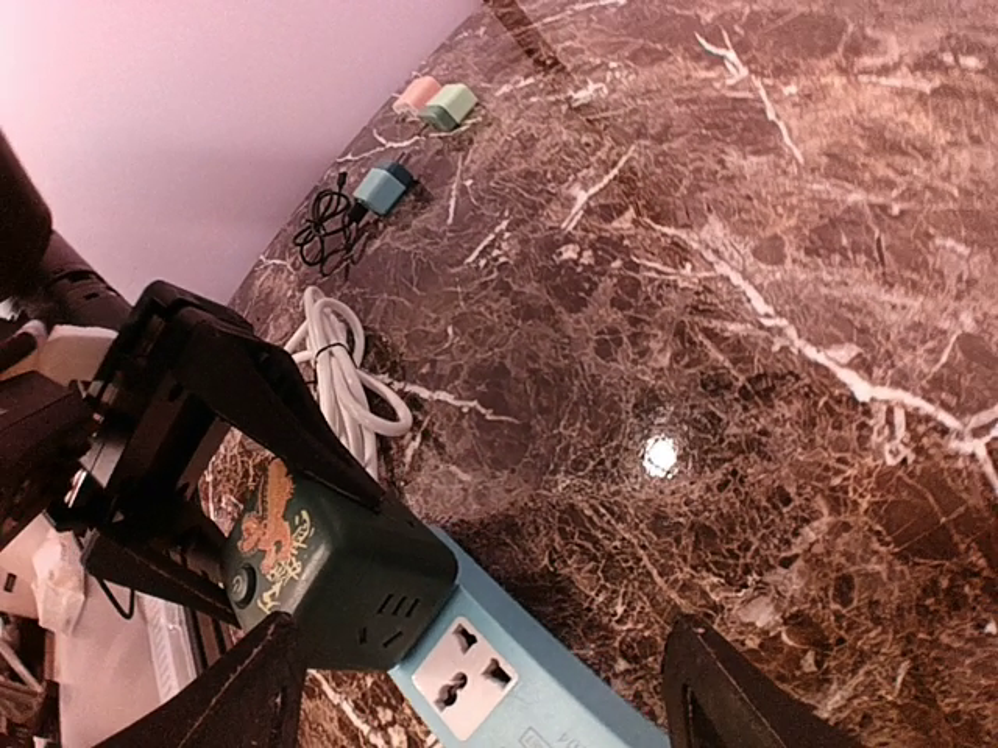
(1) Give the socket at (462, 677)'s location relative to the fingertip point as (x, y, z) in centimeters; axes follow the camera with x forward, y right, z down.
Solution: (7.1, -0.8, 5.2)
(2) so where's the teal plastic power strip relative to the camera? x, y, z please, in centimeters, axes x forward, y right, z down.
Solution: (14.0, 2.2, 10.0)
